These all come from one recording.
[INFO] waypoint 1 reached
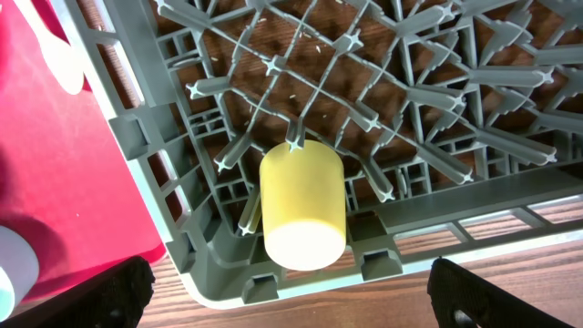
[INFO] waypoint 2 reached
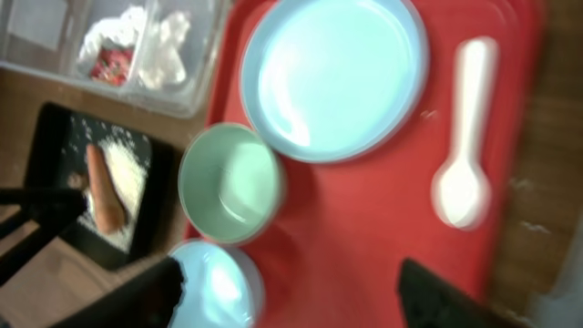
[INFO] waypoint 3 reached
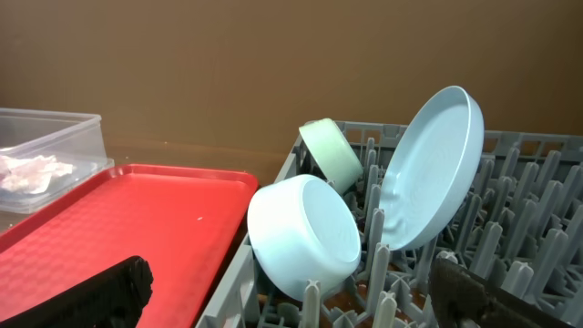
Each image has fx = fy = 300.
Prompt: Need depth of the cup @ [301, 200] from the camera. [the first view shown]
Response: Around 20.4 cm.

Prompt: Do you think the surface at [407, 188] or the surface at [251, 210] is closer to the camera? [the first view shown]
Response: The surface at [251, 210] is nearer.

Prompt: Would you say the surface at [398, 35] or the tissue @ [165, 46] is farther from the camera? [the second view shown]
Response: It's the tissue @ [165, 46].

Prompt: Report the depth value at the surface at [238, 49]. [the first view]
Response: Depth: 24.6 cm.

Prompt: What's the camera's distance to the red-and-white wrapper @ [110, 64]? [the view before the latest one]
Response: 43.3 cm.

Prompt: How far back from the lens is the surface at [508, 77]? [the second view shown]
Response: 24.1 cm.

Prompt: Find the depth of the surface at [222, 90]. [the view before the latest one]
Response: Around 35.7 cm.

